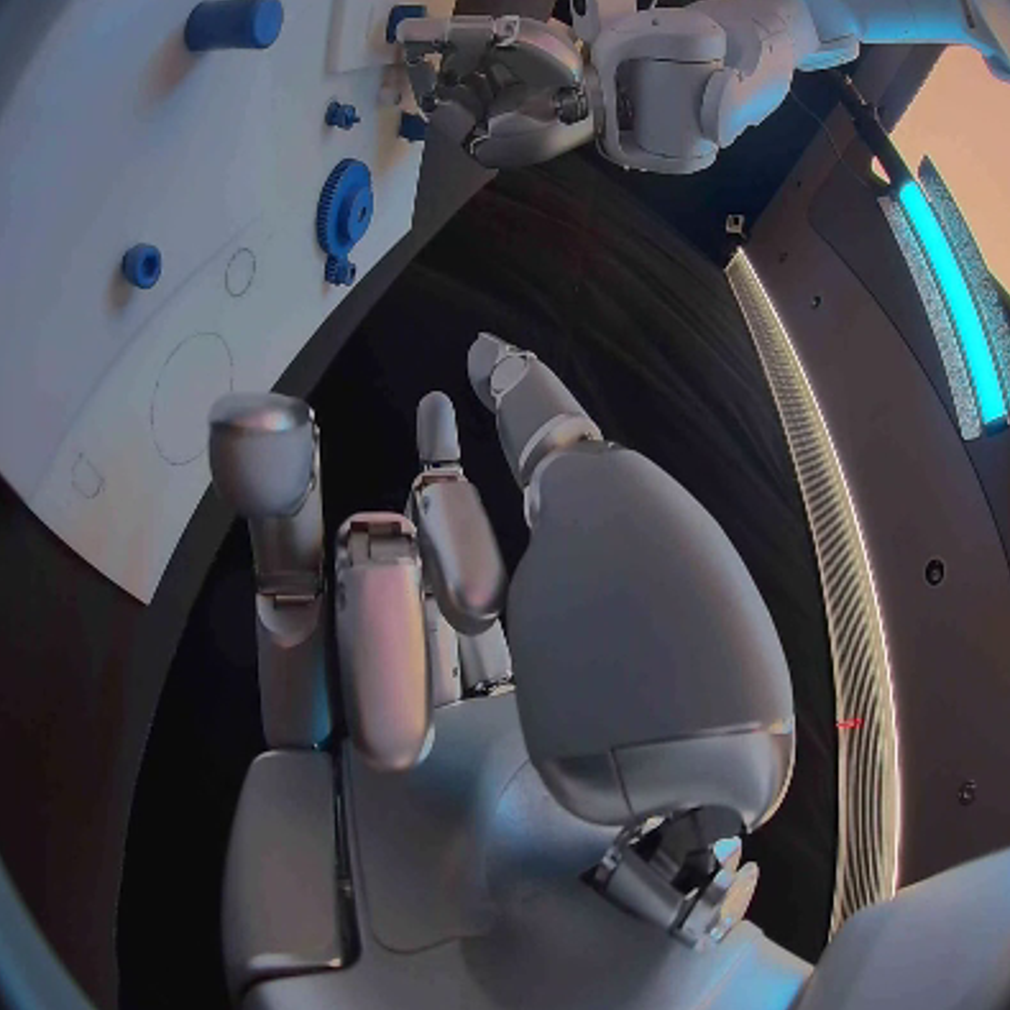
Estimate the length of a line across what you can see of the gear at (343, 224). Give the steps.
True size ≈ 7.7 cm
Edge pixels: (343, 159), (343, 285)
Apparent size = 285 - 159 = 126 px
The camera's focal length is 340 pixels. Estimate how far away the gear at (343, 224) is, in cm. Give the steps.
Distance = focal length * true size / apparent size = 340 * 7.7 / 126 = 20.8 cm
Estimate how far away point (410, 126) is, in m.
0.223
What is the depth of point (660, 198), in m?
2.264
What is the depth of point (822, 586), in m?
1.041
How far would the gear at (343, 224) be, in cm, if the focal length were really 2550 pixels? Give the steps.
Distance = focal length * true size / apparent size = 2550 * 7.7 / 126 = 155.8 cm
